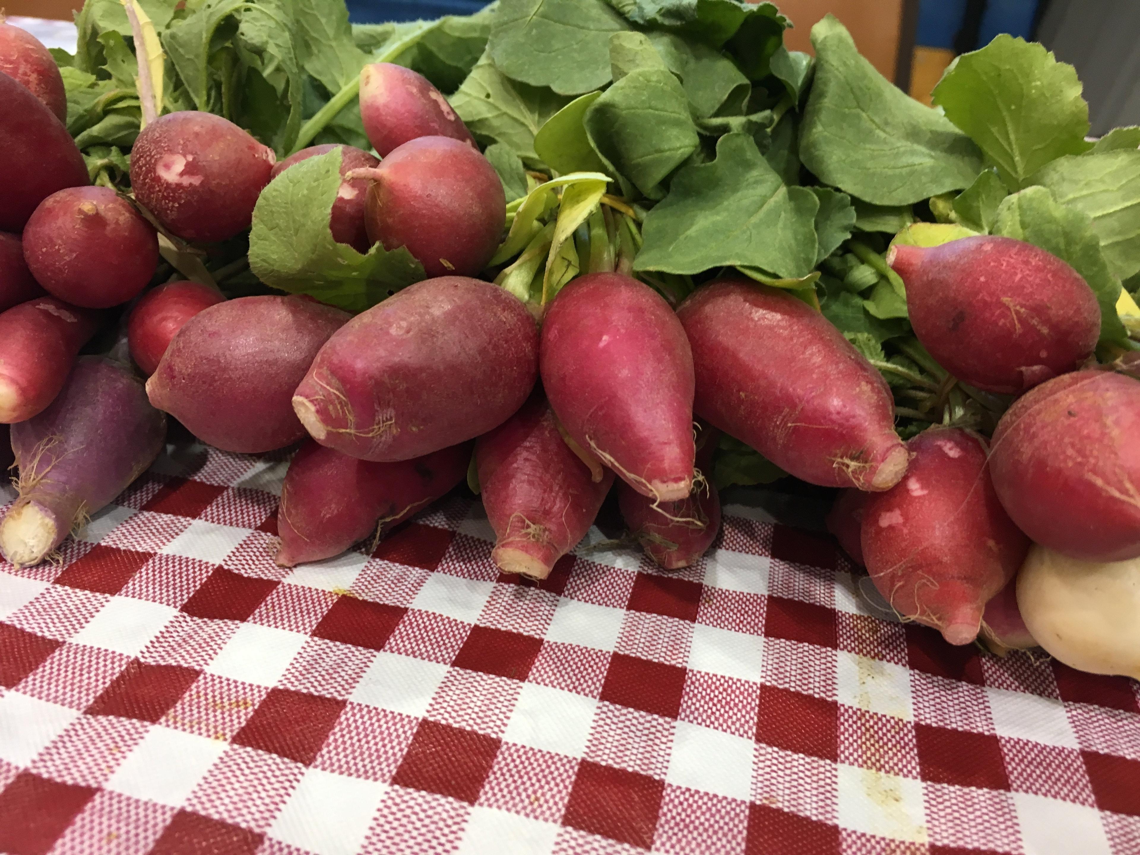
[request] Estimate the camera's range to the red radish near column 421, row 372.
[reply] Around 243 millimetres
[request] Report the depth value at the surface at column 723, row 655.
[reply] Around 258 millimetres
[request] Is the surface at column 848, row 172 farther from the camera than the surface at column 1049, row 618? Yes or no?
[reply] Yes
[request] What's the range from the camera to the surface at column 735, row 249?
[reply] Around 264 millimetres
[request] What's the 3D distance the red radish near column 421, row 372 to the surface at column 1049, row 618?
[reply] Around 172 millimetres
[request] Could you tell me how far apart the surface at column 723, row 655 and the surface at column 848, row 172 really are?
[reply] Around 155 millimetres
